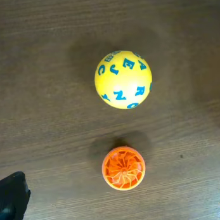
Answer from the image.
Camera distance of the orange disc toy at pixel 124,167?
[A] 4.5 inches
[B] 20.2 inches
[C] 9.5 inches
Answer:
[C]
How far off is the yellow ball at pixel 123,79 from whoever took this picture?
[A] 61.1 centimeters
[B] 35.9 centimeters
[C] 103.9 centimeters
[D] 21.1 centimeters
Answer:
[D]
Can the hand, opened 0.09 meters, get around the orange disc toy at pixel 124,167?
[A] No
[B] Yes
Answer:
[B]
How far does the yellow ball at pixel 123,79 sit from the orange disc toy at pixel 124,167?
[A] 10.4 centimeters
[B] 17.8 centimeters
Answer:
[A]
